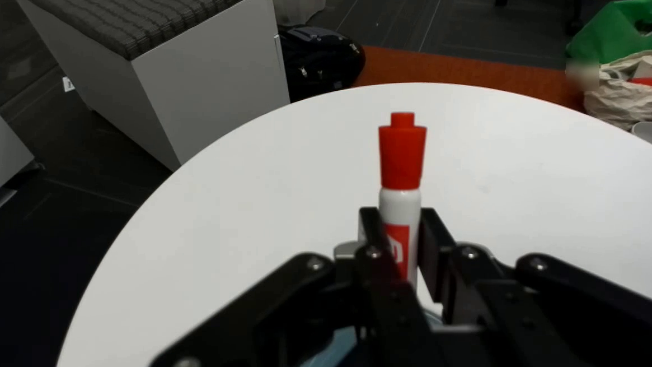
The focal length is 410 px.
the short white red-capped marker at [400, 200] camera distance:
0.15 metres
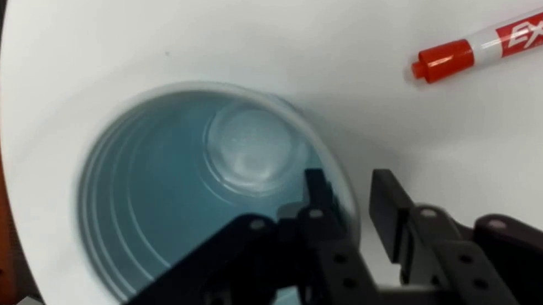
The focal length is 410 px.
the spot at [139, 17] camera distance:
0.23 metres
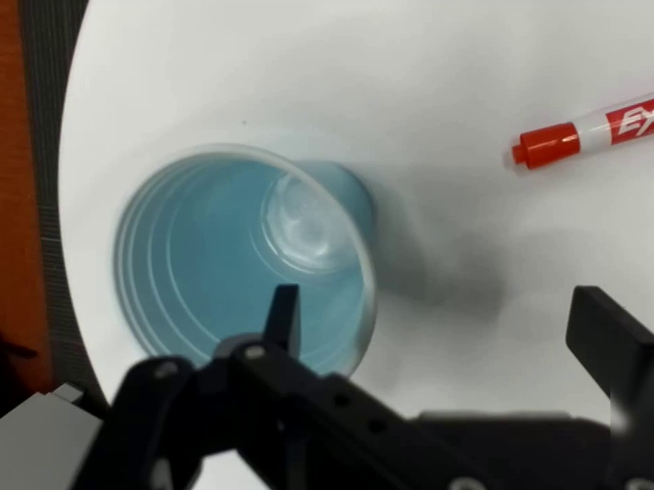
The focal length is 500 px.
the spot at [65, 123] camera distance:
0.28 metres
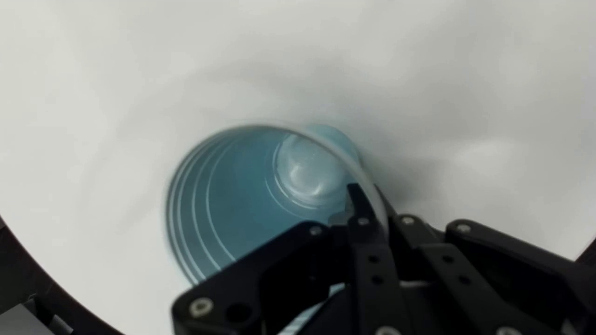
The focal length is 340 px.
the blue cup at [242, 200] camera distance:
0.23 metres
